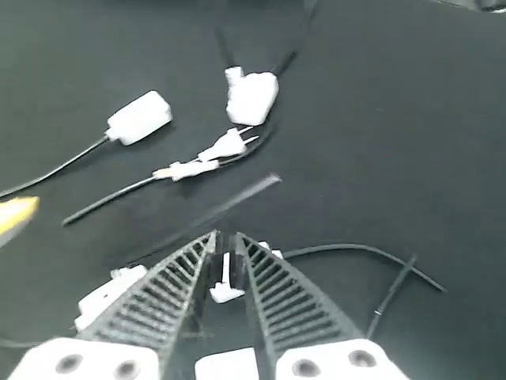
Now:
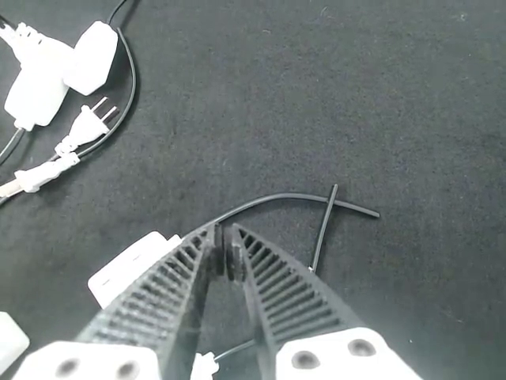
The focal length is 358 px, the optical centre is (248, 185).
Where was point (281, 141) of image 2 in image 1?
[378, 203]
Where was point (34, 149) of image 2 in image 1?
[181, 148]
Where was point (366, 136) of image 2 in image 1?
[452, 222]
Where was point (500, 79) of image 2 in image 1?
out of view
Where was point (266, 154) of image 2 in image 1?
[362, 210]
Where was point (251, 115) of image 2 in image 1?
[358, 174]
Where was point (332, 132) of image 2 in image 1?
[423, 209]
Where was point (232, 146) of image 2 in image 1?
[337, 194]
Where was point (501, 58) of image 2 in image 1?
out of view
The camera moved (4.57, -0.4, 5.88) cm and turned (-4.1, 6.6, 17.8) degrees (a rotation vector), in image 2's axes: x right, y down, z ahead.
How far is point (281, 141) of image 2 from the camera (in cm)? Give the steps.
In image 1: (378, 203)
Lens distortion: small
With the camera's turn undone = (378, 203) rotated by (4.1, -6.6, -17.8) degrees = (329, 144)
Parallax in x = 329 − 281 = 48 px
Pixels from centre = 329 − 248 = 81 px
Depth = (focal length × move right − pixels from centre × move ahead) ÷ parallax = (358 × 4.57 − 81 × 5.88) ÷ 48 = (1636.06 − 476.28) ÷ 48 = 1159.78 ÷ 48 = 24.2 cm
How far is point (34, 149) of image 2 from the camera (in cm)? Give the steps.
In image 1: (181, 148)
Lens distortion: small
With the camera's turn undone = (181, 148) rotated by (4.1, -6.6, -17.8) degrees = (125, 150)
Parallax in x = 125 − 34 = 91 px
Pixels from centre = 125 − 248 = -123 px
Depth = (focal length × move right − pixels from centre × move ahead) ÷ parallax = (358 × 4.57 − (-123) × 5.88) ÷ 91 = (1636.06 − (-723.24)) ÷ 91 = 2359.3 ÷ 91 = 25.9 cm
